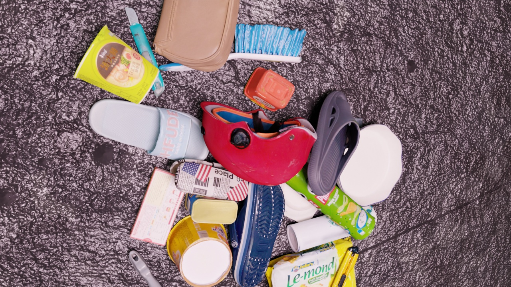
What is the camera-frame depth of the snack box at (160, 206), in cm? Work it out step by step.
Edge pixels: (171, 173), (146, 241)
Actual span parallel to the image plane ≈ 15.7 cm
Span in the image = √((171 − 146)² + (241 − 173)²) = 72 px
Focal length ≈ 370 px
Depth = focal length × actual span ÷ span in the image = 370 × 15.7 ÷ 72 = 80.7 cm
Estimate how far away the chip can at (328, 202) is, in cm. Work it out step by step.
Edge pixels: (298, 172), (371, 231)
Actual span parallel to the image plane ≈ 21.3 cm
Span in the image = √((371 − 298)² + (231 − 172)²) = 94 px
Depth = focal length × actual span ÷ span in the image = 370 × 21.3 ÷ 94 = 83.8 cm
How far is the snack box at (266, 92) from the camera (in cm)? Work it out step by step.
Edge pixels: (249, 78), (289, 101)
Actual span parallel to the image plane ≈ 10.0 cm
Span in the image = √((289 − 249)² + (101 − 78)²) = 46 px
Depth = focal length × actual span ÷ span in the image = 370 × 10.0 ÷ 46 = 80.4 cm
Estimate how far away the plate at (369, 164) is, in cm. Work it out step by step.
Edge pixels: (389, 129), (357, 203)
Actual span parallel to the image plane ≈ 20.1 cm
Span in the image = √((389 − 357)² + (203 − 129)²) = 81 px
Depth = focal length × actual span ÷ span in the image = 370 × 20.1 ÷ 81 = 91.8 cm
